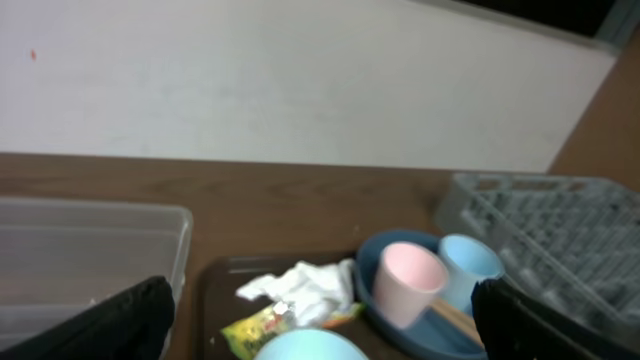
Q: If a tool sits on the left side of the light blue cup at (472, 261) in the camera's view and pushes it sideways, will the light blue cup at (472, 261) move away from the gripper?
A: yes
Q: The light blue cup at (472, 261) would end up on which side, right or left, if the picture were turned through 360°?
A: right
